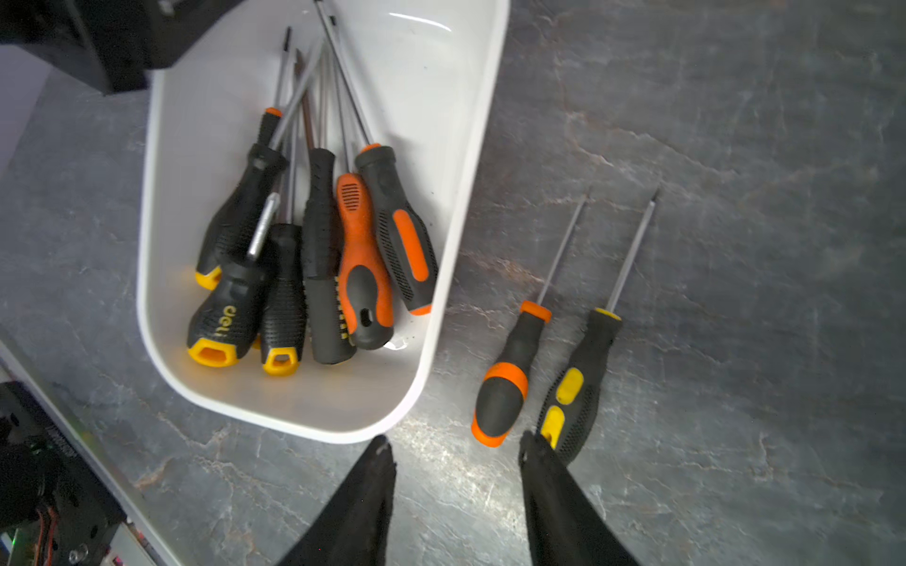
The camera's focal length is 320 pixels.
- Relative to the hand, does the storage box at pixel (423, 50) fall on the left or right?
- Left
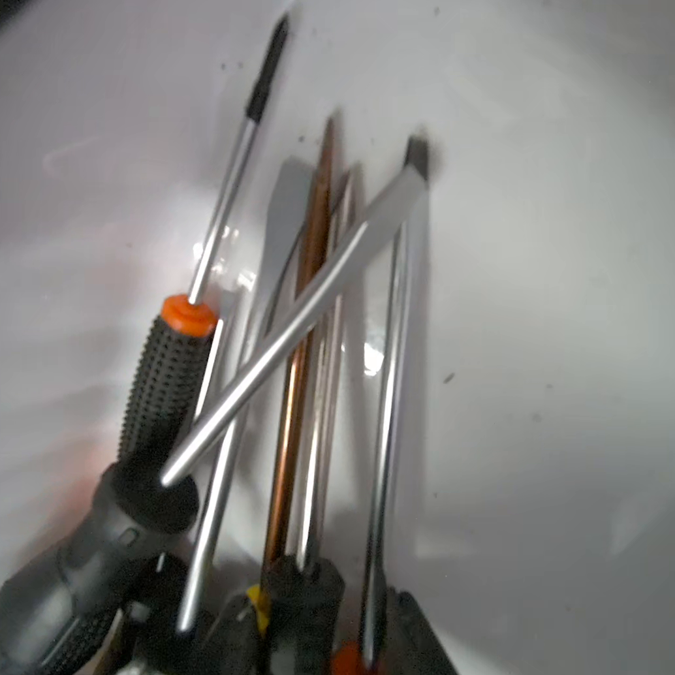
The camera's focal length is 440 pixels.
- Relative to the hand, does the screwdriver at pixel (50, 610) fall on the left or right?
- Left
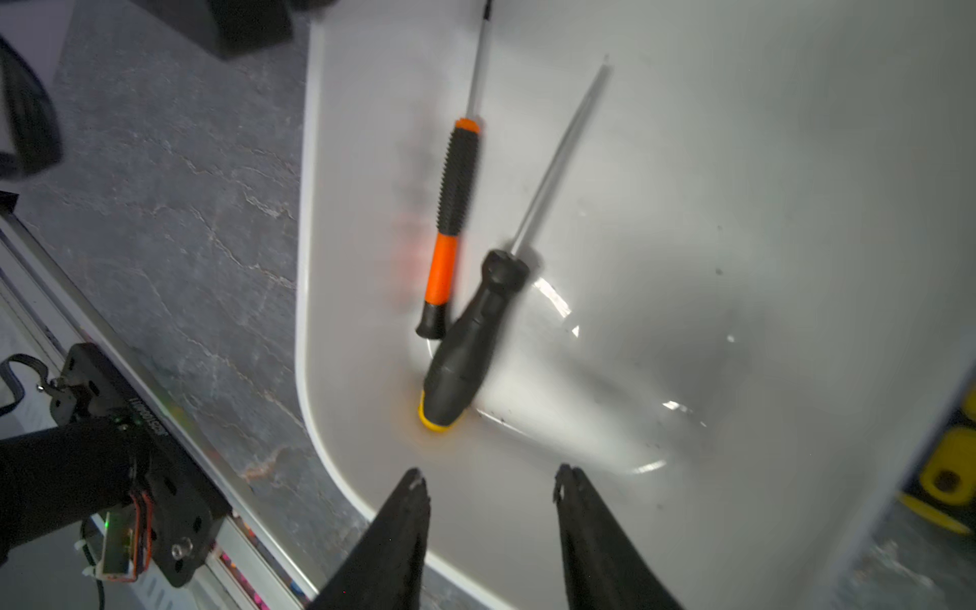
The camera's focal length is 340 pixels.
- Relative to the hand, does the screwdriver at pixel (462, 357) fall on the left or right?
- Left
